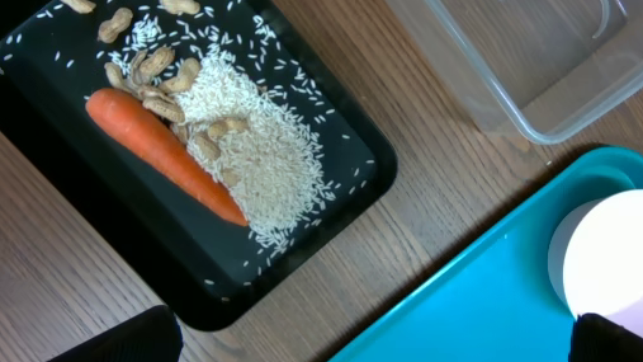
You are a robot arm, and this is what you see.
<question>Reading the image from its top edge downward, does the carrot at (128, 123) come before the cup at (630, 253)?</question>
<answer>Yes.</answer>
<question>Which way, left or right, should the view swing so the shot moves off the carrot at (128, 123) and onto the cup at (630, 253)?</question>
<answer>Right.</answer>
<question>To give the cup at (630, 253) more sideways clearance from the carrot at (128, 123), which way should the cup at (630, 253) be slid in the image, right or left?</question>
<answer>Right.</answer>
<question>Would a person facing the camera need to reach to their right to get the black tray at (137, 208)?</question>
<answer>Yes.</answer>
